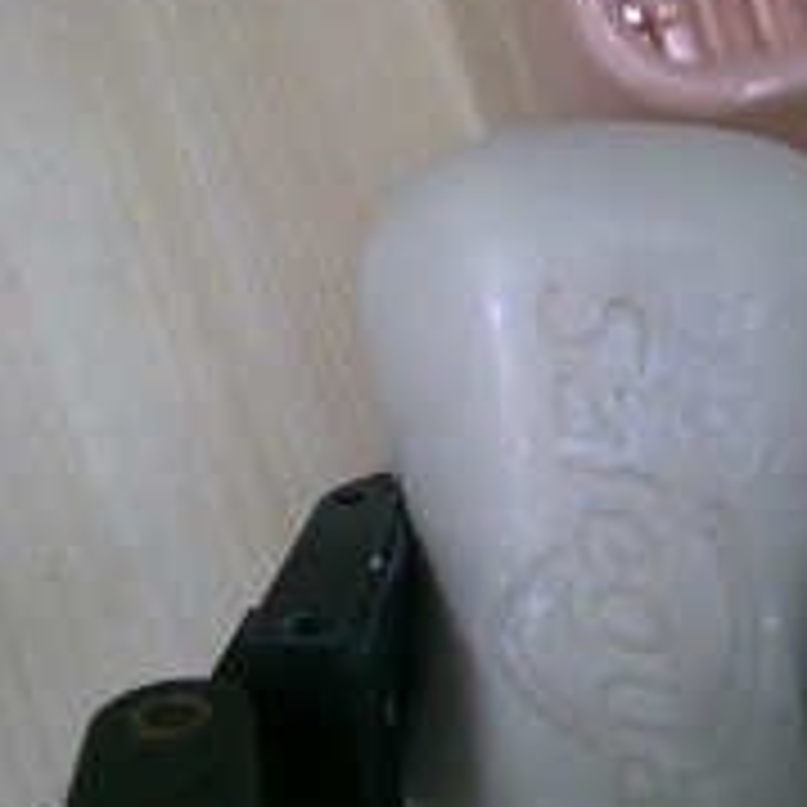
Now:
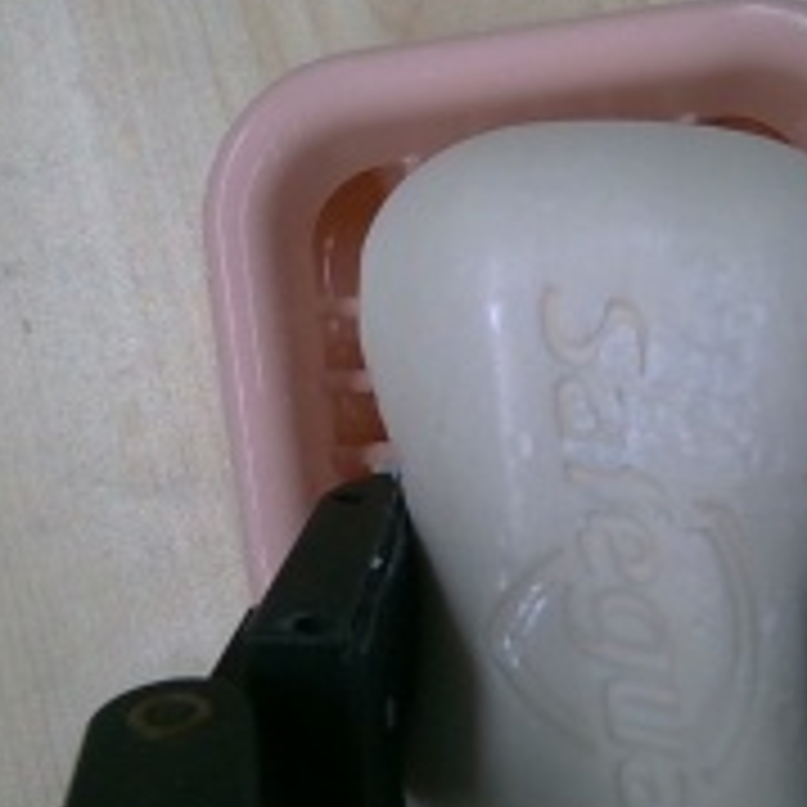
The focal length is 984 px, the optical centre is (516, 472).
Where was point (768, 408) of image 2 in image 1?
moved
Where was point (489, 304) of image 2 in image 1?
moved
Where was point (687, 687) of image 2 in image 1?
moved
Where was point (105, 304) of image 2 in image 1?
out of view
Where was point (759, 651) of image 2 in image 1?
moved
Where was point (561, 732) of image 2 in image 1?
moved
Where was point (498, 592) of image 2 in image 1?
moved
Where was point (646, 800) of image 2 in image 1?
moved
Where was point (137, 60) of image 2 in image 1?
out of view
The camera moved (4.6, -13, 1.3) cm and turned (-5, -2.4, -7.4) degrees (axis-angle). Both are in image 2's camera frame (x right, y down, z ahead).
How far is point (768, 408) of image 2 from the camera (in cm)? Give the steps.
Match in image 1: it moved, so can't triangulate
Depth ~ 6.9 cm
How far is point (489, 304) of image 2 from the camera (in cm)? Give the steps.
Match in image 1: it moved, so can't triangulate
Depth ~ 7.2 cm
